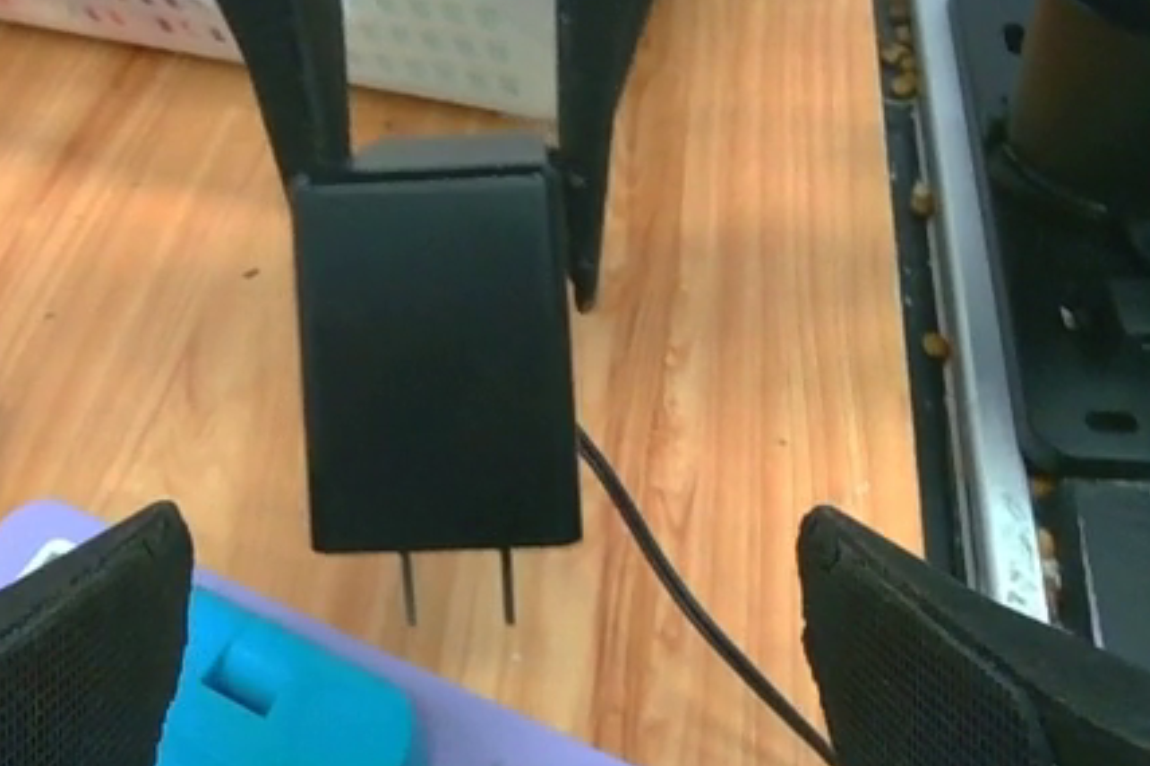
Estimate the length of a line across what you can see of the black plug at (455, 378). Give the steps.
Physical size ≈ 3.0 cm
Edges: (305, 388), (570, 372)
Size in the image = sqrt((570 - 305)^2 + (388 - 372)^2) = 265 px
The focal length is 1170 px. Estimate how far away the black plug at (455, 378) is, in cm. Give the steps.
Distance = focal length * physical size / size in the image = 1170 * 3.0 / 265 = 13.2 cm
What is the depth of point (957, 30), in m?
0.359
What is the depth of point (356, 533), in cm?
13.3
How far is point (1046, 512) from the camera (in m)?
0.258
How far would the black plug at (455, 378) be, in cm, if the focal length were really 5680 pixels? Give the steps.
Distance = focal length * physical size / size in the image = 5680 * 3.0 / 265 = 64.3 cm
